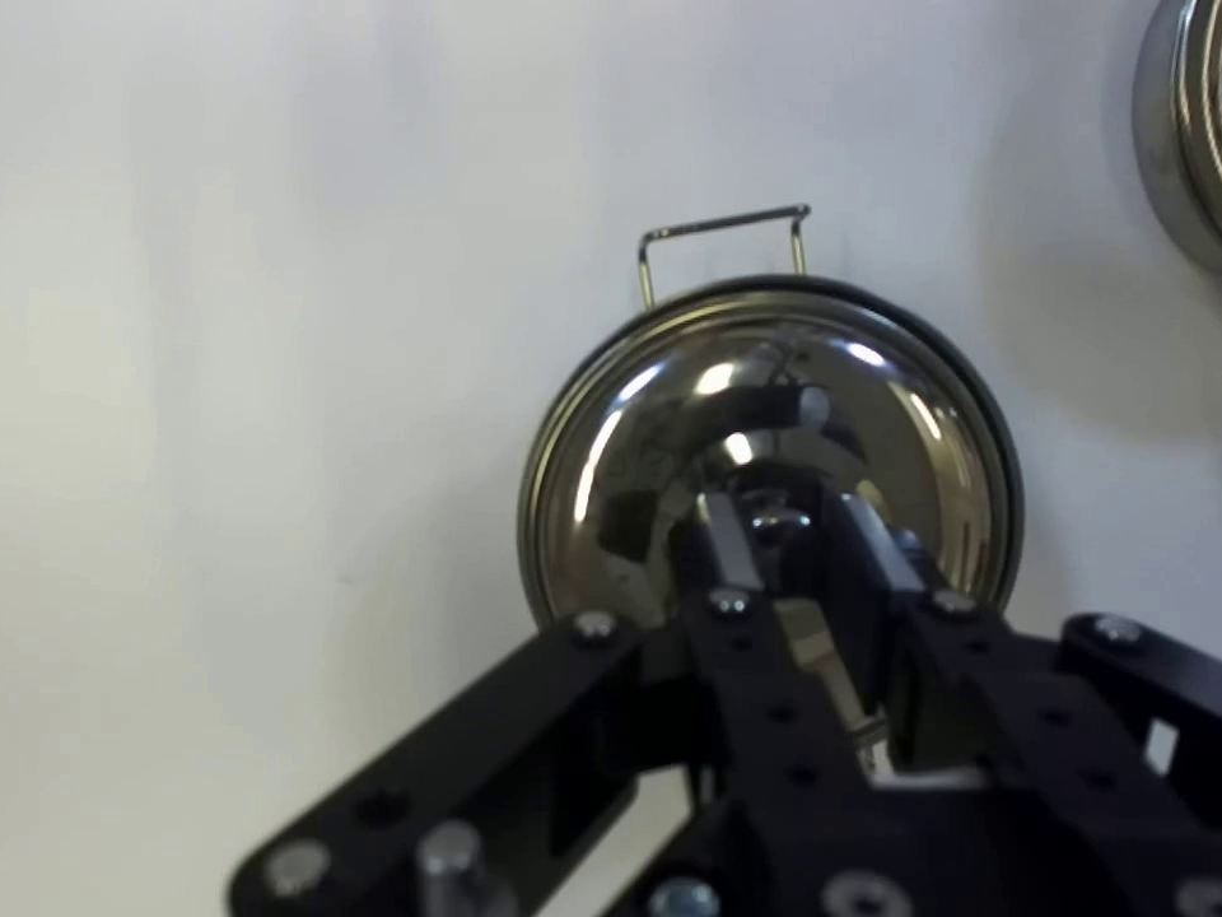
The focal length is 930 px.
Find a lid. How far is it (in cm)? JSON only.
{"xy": [782, 371], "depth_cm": 18.0}
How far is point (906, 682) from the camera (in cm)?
12.6
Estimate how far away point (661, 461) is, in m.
0.18
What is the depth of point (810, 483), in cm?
17.9
